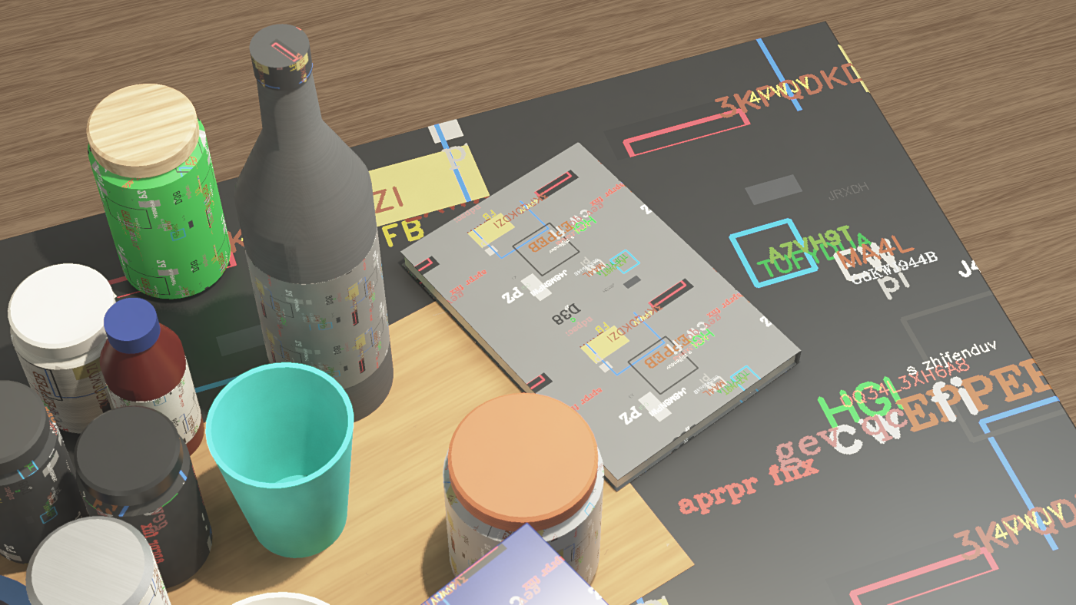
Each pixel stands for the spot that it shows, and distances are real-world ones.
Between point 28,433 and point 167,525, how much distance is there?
91 millimetres

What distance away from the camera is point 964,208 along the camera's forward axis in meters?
2.16

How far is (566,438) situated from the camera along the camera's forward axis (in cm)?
101.7

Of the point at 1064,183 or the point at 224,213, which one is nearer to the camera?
the point at 224,213

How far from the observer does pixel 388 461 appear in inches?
44.94

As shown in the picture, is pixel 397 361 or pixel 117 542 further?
pixel 397 361

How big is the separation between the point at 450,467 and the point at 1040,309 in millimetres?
1233

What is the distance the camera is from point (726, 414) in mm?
1161

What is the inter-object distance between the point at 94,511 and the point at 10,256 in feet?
0.92

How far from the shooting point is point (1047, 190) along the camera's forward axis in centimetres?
217.7

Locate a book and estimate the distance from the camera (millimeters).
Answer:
(600, 310), 1189 millimeters

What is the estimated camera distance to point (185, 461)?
3.383 ft

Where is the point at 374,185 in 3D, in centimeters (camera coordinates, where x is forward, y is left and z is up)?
(127.0, 11.2, 8.0)

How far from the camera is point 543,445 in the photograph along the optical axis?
101.4cm

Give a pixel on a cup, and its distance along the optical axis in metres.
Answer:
(283, 446), 1.109 metres

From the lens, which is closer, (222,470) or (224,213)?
(222,470)

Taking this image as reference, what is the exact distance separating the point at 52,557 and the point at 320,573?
0.18 meters

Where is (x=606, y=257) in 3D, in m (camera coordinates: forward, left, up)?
(1.214, -0.045, 0.029)

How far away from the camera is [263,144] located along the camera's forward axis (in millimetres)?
984
